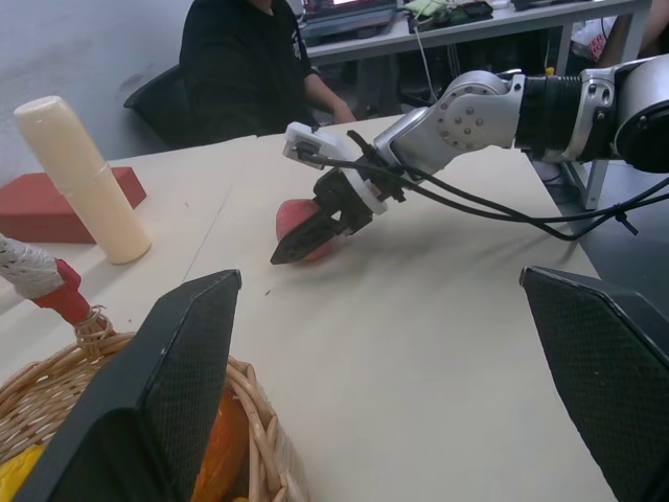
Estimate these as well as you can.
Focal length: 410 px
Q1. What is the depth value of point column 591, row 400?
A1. around 77 millimetres

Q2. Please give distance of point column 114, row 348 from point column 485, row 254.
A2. around 328 millimetres

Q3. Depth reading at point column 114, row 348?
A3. around 281 millimetres

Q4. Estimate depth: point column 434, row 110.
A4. around 342 millimetres

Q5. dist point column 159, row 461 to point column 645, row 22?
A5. around 1417 millimetres

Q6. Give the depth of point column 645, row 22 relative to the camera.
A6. around 1036 millimetres

